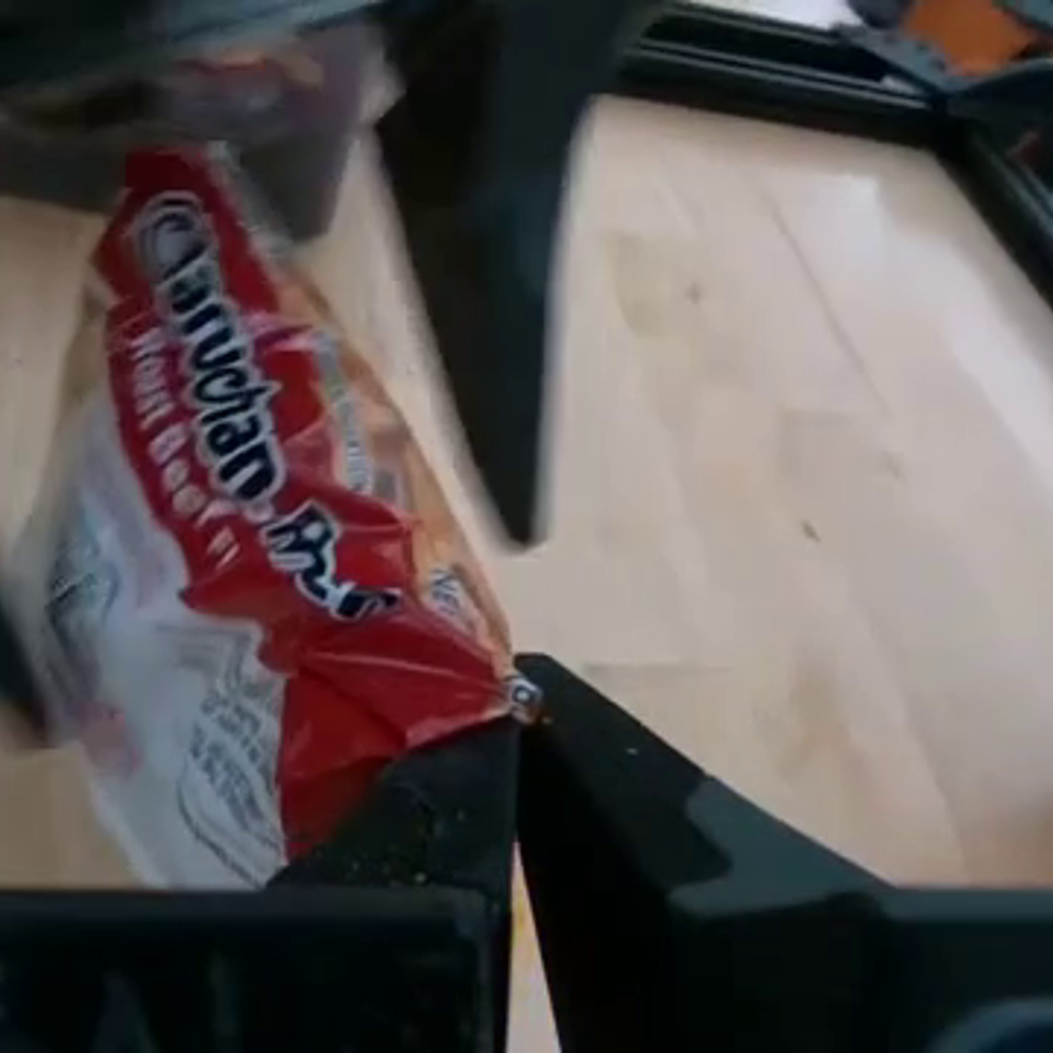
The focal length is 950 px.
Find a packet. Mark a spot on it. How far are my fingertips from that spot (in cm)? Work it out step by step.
Where the fingertips would meet: pixel (502, 691), depth ≈ 10.9 cm
Packet: pixel (273, 624), depth ≈ 10.1 cm
Forward = object depth - fingertip depth = 10.1 - 10.9 = -0.8 cm
Right of the fingertips ≈ -2.5 cm
Down from the fingertips ≈ -0.9 cm
Distance = √(forward² + right² + down²) = √((-0.8)² + (-2.5)² + (-0.9)²) = 2.8 cm
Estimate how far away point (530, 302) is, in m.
0.13
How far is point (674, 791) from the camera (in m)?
0.07
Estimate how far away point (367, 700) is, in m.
0.09
